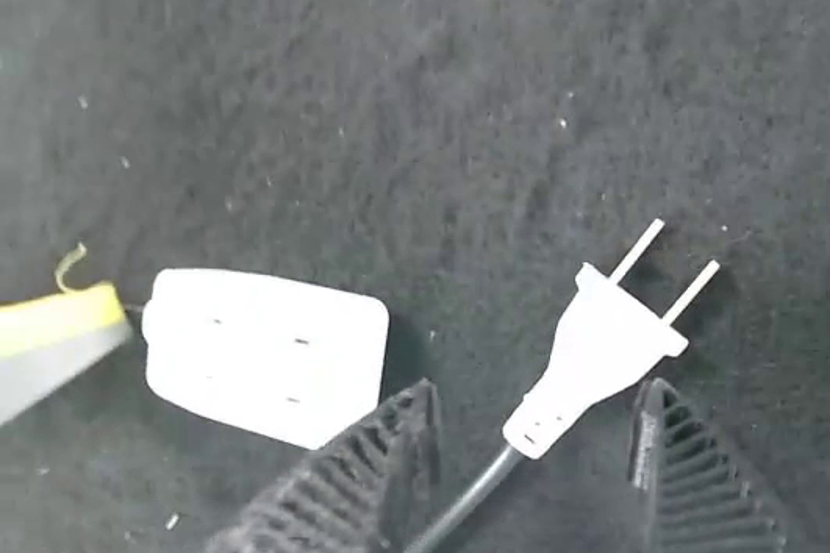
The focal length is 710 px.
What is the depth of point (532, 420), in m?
0.144
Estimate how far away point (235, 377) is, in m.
0.146
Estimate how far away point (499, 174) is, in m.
0.148
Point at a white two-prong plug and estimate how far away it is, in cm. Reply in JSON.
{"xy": [608, 347], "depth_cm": 13.9}
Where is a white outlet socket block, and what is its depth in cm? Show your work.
Position in the image: (263, 353)
Edge pixels: (245, 428), (277, 277)
Size in the image = √((277 - 245)² + (428 - 277)²) = 154 px
Physical size ≈ 3.2 cm
Depth = focal length × physical size / size in the image = 710 × 3.2 / 154 = 14.8 cm
